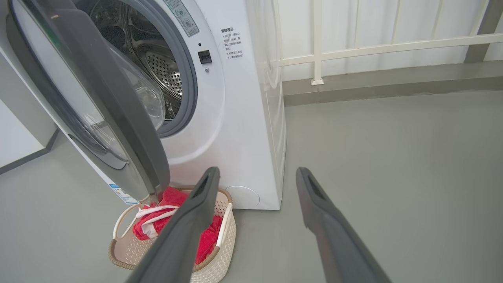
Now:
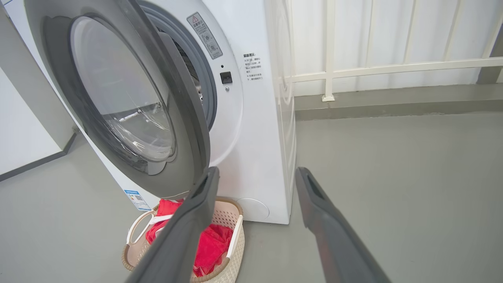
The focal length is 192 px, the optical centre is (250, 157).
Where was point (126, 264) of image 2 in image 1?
[113, 260]
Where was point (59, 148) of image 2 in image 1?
[42, 146]
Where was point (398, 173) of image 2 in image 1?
[388, 154]
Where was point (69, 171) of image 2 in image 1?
[53, 168]
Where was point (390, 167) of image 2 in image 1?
[379, 149]
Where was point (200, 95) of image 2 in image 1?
[179, 79]
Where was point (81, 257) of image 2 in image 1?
[70, 255]
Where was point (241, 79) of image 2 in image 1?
[221, 57]
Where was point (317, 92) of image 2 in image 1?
[306, 76]
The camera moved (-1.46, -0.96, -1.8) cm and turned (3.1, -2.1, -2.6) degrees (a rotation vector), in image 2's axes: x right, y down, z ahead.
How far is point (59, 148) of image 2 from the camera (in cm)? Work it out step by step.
Match in image 1: (42, 146)
Lens distortion: too large to triangulate
Estimated depth ≈ 146.5 cm
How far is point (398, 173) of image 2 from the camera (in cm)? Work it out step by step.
Match in image 1: (388, 154)
Lens distortion: small
Without the rotation = (388, 154) rotated by (-3.1, 2.1, 2.6) degrees = (399, 171)
Disparity in y = 171 - 173 = -2 px, too small to triangulate
Estimated depth ≈ 70.8 cm
